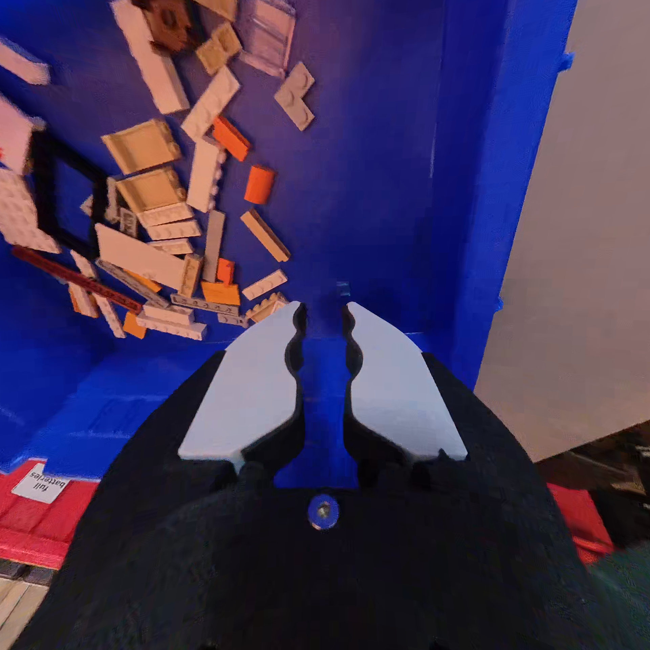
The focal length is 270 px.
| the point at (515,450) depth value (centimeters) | 6.4 |
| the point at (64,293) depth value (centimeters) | 20.4 |
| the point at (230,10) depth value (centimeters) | 9.6 |
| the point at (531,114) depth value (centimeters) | 7.3 |
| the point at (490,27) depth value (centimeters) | 7.0 |
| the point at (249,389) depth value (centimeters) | 8.0 |
